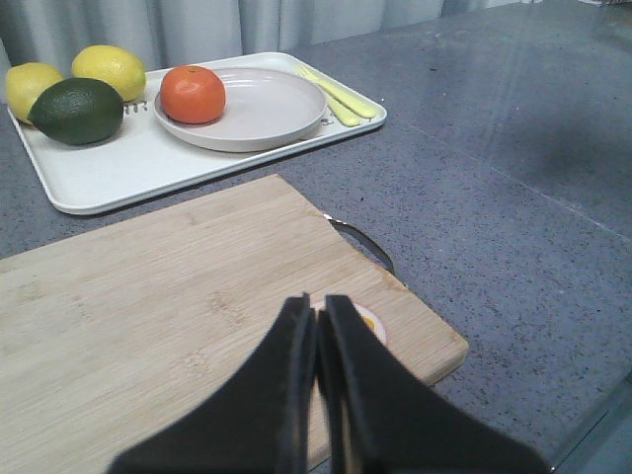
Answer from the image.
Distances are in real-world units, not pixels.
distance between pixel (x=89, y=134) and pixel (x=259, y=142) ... 16.9 cm
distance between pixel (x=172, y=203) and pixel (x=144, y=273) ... 10.6 cm
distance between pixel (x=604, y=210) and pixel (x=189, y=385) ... 40.6 cm
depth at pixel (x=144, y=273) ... 34.8 cm
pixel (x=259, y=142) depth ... 49.5 cm
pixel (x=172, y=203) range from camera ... 44.0 cm
